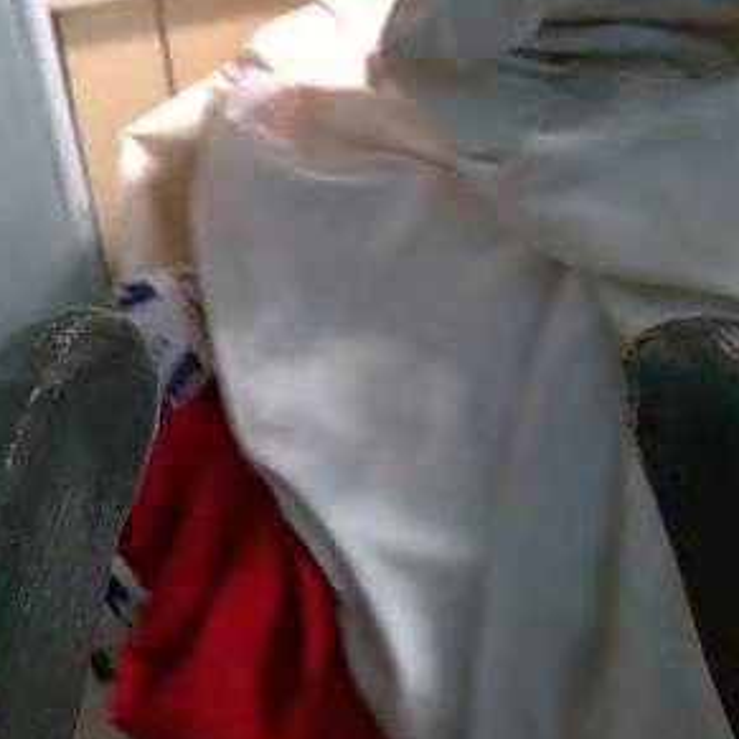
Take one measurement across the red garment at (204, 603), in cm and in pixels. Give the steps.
Actual span ≈ 5.4 cm
Edges: (130, 630), (317, 564)
Span in the image = √((317 − 130)² + (630 − 564)²) = 198 px
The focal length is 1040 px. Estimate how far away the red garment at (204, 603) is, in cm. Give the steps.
Distance = focal length × actual span ÷ span in the image = 1040 × 5.4 ÷ 198 = 28.4 cm
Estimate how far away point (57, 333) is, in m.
0.088
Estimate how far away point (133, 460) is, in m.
0.100
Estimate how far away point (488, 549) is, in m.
0.252
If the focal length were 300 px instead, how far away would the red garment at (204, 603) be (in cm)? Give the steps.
Distance = focal length × actual span ÷ span in the image = 300 × 5.4 ÷ 198 = 8.2 cm
